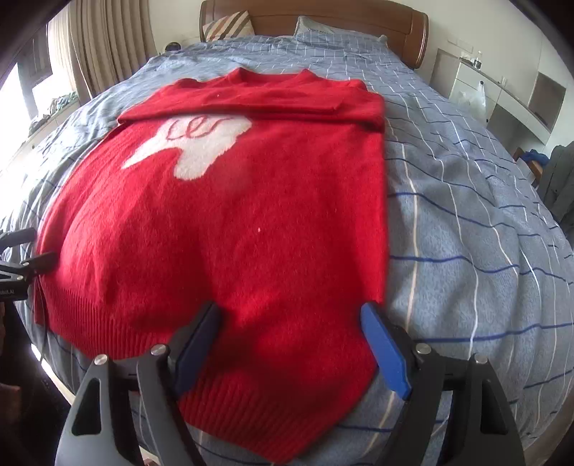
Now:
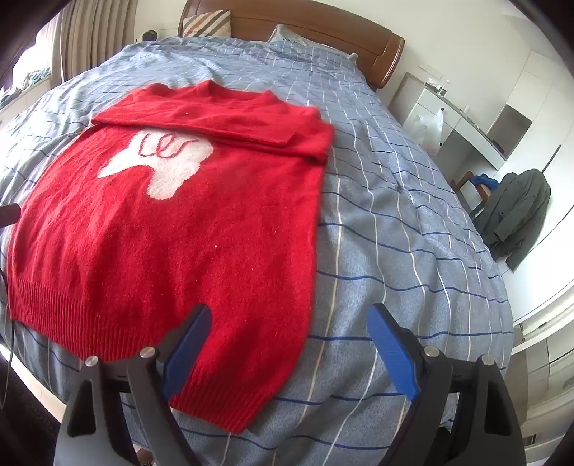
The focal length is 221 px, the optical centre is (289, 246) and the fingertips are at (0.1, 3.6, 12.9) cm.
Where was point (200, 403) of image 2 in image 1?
[235, 427]
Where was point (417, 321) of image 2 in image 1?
[512, 313]
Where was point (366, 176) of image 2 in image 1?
[429, 145]
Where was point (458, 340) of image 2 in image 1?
[545, 334]
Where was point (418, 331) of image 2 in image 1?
[512, 325]
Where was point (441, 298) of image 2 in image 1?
[530, 282]
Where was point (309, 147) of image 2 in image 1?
[363, 112]
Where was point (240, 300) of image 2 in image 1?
[295, 299]
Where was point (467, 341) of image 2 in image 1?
[553, 335]
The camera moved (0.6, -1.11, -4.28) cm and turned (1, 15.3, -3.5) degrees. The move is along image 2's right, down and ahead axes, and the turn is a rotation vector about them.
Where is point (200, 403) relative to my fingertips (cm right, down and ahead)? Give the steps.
Same point in image 1: (235, 427)
Lens distortion: too large to triangulate
Depth ~ 11.6 cm
Right of the camera ~ -6.2 cm
Down from the camera ~ 10.9 cm
From the fingertips = (right, down, depth) - fingertips = (-6.2, 10.9, 11.6) - (0.1, 3.6, 12.9) = (-6.3, 7.3, -1.3) cm
Between the fingers? no
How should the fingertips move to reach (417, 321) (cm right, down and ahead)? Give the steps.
Same point in image 1: (512, 313)
Lens distortion: too large to triangulate
Depth ~ 16.3 cm
Right of the camera ~ 11.3 cm
Down from the camera ~ 6.6 cm
From the fingertips = (right, down, depth) - fingertips = (11.3, 6.6, 16.3) - (0.1, 3.6, 12.9) = (11.2, 3.0, 3.4) cm
Between the fingers? no
